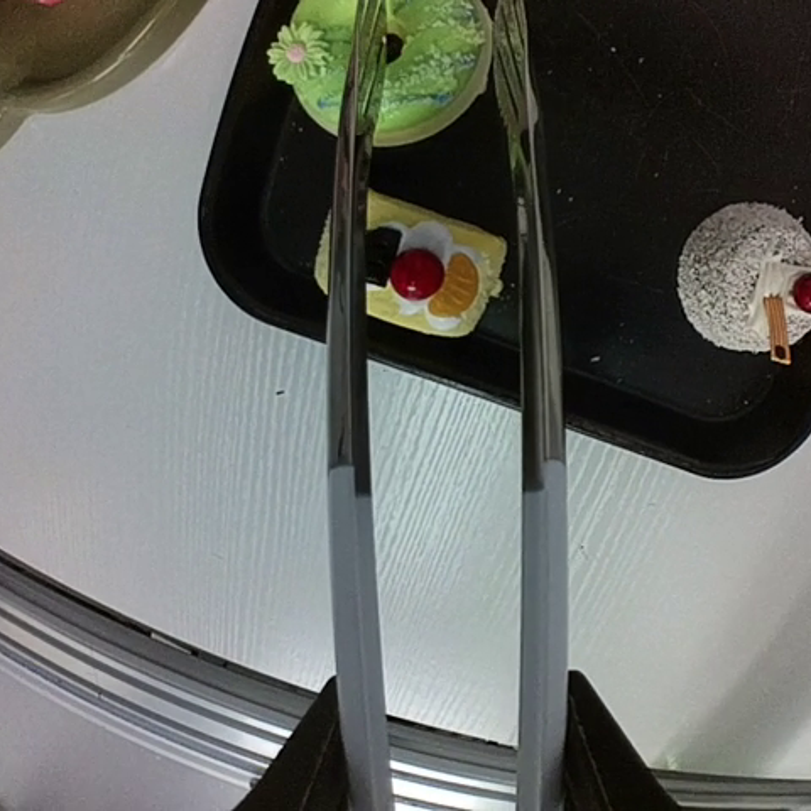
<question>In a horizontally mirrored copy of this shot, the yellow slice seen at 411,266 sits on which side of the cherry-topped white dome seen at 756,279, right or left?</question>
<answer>Right.</answer>
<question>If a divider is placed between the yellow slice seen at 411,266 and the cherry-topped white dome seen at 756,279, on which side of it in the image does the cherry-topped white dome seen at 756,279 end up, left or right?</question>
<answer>Right.</answer>
